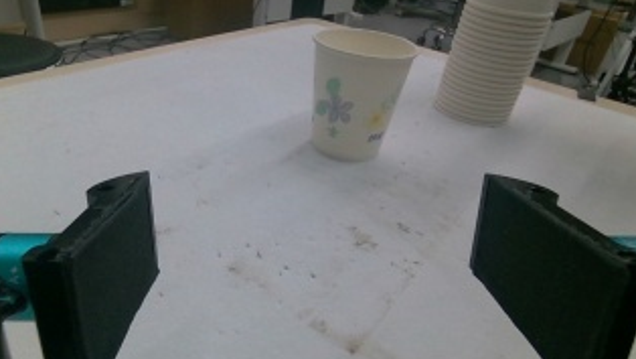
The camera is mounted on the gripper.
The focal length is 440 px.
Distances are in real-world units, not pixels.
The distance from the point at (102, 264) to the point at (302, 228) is 18 cm.
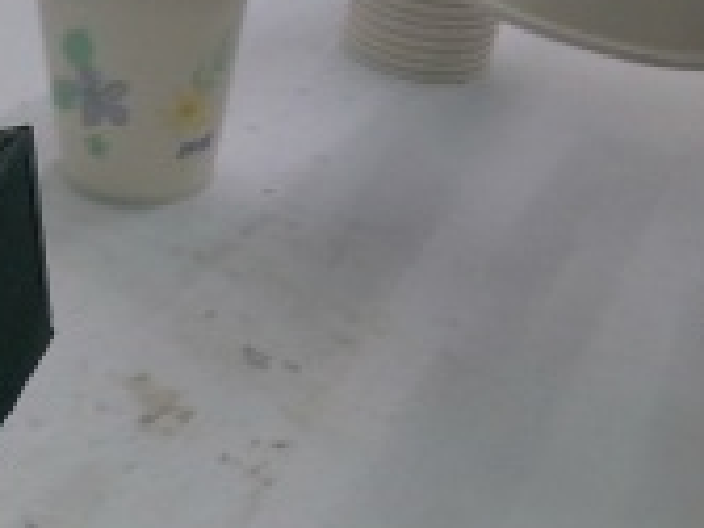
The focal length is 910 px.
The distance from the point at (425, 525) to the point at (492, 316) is 8 cm.
